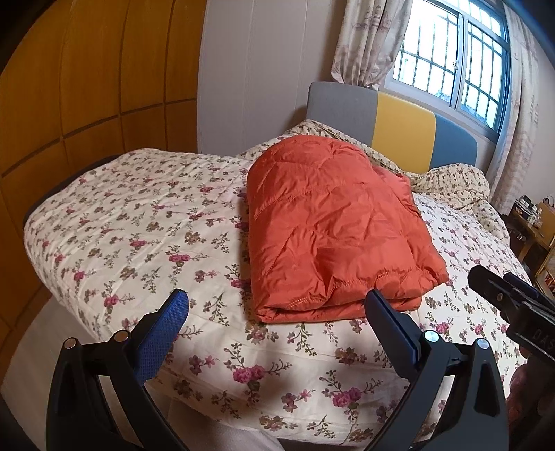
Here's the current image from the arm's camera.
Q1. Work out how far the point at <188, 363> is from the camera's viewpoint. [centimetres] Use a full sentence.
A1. Looking through the camera, the point at <188, 363> is about 17.5 centimetres away.

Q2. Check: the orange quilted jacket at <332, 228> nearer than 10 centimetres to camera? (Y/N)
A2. N

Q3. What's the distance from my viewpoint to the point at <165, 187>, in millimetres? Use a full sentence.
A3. The point at <165, 187> sits 458 millimetres from the camera.

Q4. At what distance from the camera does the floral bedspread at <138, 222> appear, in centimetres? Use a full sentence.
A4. The distance between the lens and the floral bedspread at <138, 222> is 34.6 centimetres.

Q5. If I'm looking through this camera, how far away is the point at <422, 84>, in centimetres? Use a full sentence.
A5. The estimated depth of the point at <422, 84> from the camera is 107.0 centimetres.

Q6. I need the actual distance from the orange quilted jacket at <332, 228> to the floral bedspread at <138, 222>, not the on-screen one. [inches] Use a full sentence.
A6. The direct distance between the orange quilted jacket at <332, 228> and the floral bedspread at <138, 222> works out to 13.6 inches.

